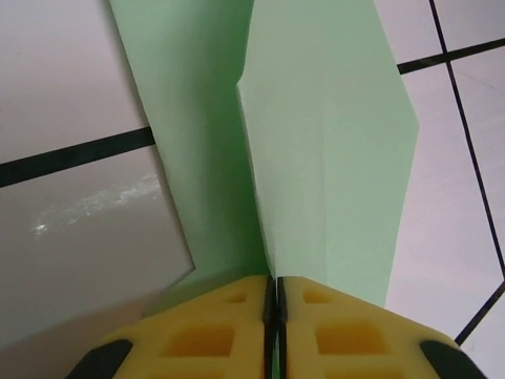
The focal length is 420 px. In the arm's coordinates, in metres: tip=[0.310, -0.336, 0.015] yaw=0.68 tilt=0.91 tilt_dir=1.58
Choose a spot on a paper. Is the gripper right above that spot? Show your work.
Paper: at (332, 128)
Where the gripper would land: (254, 291)
Gap right in the picture ≈ 0.025 m
Gap up in the picture ≈ 0.043 m
Picture right, in the arm's axes = (cos(yaw), sin(yaw)) = (cos(0.68), sin(0.68)) = (0.778, 0.629)
Picture up, in the arm's axes = (-sin(yaw), cos(yaw)) = (-0.629, 0.778)
Move = gap right × picture right + gap up × picture up = 0.025 × (0.778, 0.629) + 0.043 × (-0.629, 0.778) = (-0.008, 0.049) m
Goal = tip + move = (0.310, -0.336) + (-0.008, 0.049) = (0.302, -0.287) m
Distance to move = √((-0.008)² + 0.049²) = 0.050 m
Lined up (within 0.02 m)? 0.050 ≥ 0.02, so no
